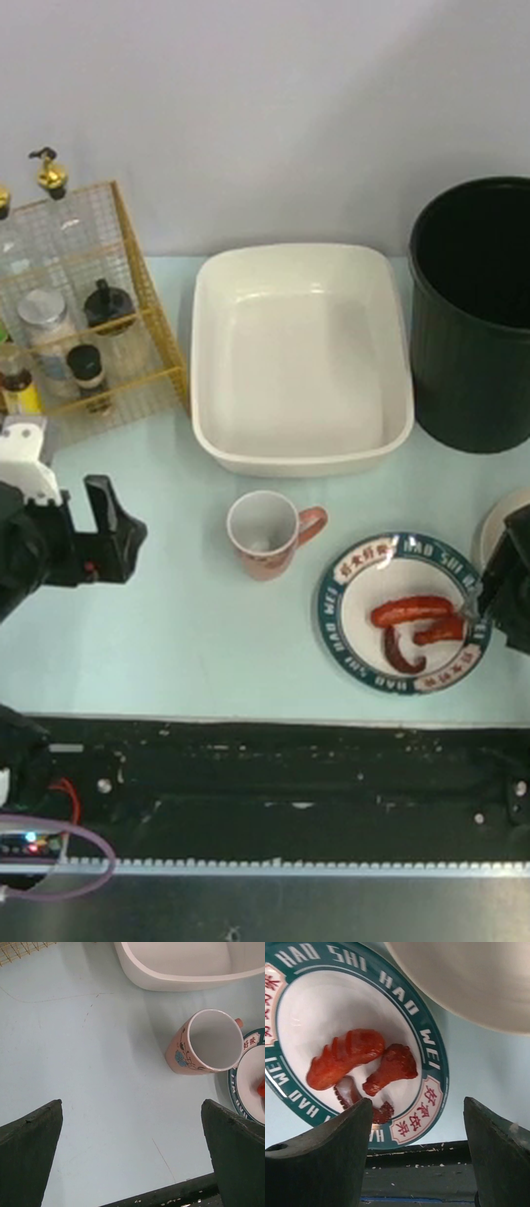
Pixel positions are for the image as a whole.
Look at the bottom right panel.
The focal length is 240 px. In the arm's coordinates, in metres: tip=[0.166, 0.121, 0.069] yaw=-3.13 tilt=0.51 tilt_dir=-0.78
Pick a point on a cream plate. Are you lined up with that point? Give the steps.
Cream plate: pixel (514, 991)
Going straight down, the gripper lands at: (435, 1075)
Offset right in the image ≈ 0.044 m
Offset up in the image ≈ 0.062 m
Image right, in the arm's axes = (cos(yaw), sin(yaw)) = (cos(-3.13), sin(-3.13)) = (-1.000, -0.012)
Image up, in the arm's axes = (-sin(yaw), cos(yaw)) = (0.012, -1.000)
Move = offset right * image right + offset up * image up = 0.044 * (-1.000, -0.012) + 0.062 * (0.012, -1.000) = (-0.043, -0.063) m
Target = tip + move = (0.166, 0.121) + (-0.043, -0.063) = (0.123, 0.058) m
Length of the move = sqrt((-0.043)^2 + (-0.063)^2) = 0.076 m
Lined up (within 0.02 m)? 0.076 >= 0.02, so no
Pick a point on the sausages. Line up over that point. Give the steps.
Sausages: pixel (345, 1058)
Going straight down, the gripper lands at: (435, 1075)
Offset right in the image ≈ -0.069 m
Offset up in the image ≈ 0.010 m
Image right, in the arm's axes = (cos(yaw), sin(yaw)) = (cos(-3.13), sin(-3.13)) = (-1.000, -0.012)
Image up, in the arm's axes = (-sin(yaw), cos(yaw)) = (0.012, -1.000)
Move = offset right * image right + offset up * image up = -0.069 * (-1.000, -0.012) + 0.010 * (0.012, -1.000) = (0.069, -0.009) m
Target = tip + move = (0.166, 0.121) + (0.069, -0.009) = (0.235, 0.112) m
Length of the move = sqrt(0.069^2 + (-0.009)^2) = 0.070 m
Already lined up (within 0.02 m)? 0.070 >= 0.02, so no
